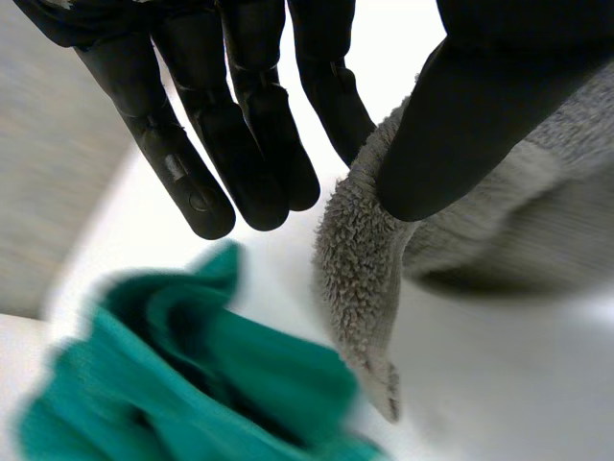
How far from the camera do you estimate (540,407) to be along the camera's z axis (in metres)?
0.161

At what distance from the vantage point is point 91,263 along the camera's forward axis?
537mm

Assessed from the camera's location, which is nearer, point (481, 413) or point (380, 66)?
point (481, 413)

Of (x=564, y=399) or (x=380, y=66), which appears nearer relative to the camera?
(x=564, y=399)

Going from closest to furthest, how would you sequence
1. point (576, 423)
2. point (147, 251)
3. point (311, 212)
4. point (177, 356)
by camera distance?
point (576, 423)
point (177, 356)
point (311, 212)
point (147, 251)

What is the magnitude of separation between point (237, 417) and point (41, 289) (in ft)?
1.830

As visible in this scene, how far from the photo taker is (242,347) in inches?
10.63

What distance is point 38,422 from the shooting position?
0.273 metres

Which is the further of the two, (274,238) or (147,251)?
(147,251)

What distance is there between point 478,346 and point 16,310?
65.0cm

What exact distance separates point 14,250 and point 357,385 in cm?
56.0

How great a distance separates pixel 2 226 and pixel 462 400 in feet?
1.999

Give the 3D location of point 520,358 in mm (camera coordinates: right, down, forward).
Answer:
(98, 58, 172)

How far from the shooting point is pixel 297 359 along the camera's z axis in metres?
0.239

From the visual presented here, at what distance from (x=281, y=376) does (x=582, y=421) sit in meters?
0.153

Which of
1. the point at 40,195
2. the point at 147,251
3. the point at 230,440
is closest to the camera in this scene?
the point at 230,440

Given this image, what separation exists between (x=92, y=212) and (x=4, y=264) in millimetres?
135

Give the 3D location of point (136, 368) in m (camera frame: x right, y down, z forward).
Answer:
(-0.080, 0.063, 0.176)

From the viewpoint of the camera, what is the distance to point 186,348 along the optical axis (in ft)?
0.903

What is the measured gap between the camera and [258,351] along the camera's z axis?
0.852 ft

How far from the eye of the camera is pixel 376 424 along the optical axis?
0.194 metres

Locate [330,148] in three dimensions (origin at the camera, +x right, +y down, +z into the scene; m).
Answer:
(0.018, -0.068, 0.301)

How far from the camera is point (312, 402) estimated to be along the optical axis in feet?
0.697
